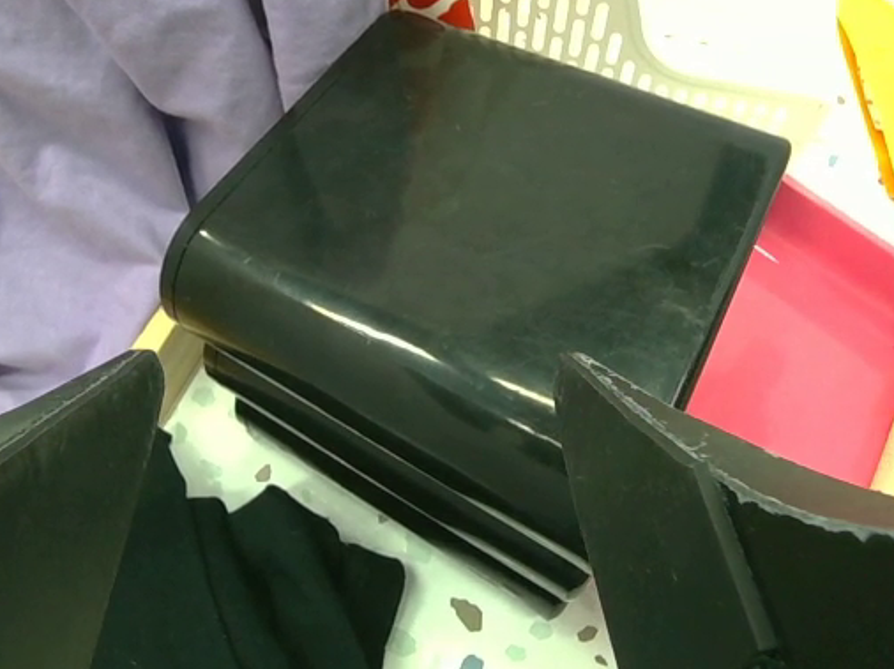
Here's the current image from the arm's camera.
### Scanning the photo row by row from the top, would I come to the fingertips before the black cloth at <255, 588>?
yes

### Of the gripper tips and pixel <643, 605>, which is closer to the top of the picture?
the gripper tips

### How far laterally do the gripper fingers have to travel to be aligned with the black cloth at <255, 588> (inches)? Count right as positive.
-2.1

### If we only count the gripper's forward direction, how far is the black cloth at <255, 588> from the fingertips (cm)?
1.1

